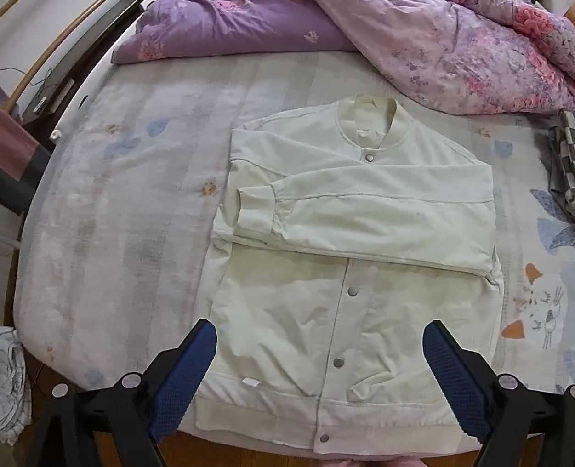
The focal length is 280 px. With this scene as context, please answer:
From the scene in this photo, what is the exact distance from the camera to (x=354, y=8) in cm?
53.9

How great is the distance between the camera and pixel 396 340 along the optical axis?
0.402m

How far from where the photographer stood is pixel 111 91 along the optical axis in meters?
0.699

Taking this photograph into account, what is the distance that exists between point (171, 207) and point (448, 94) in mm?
666

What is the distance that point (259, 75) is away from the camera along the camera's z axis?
0.639 m

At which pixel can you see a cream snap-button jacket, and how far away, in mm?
(356,245), 455 mm

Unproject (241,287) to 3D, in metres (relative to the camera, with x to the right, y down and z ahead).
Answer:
(-0.077, 0.087, 0.454)

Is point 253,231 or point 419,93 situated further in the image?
point 419,93

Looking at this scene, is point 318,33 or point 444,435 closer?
point 444,435

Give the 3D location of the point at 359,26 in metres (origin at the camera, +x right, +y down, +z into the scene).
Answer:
(0.161, -0.530, 0.559)

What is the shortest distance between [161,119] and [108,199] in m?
0.234

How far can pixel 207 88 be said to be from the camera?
0.641 m

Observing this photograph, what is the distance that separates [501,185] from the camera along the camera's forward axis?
1.585 ft

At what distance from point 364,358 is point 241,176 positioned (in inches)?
15.11

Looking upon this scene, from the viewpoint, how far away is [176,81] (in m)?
0.670

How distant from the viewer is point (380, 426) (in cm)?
35.5

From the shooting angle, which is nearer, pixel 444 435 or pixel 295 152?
pixel 444 435

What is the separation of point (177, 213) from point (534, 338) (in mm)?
761
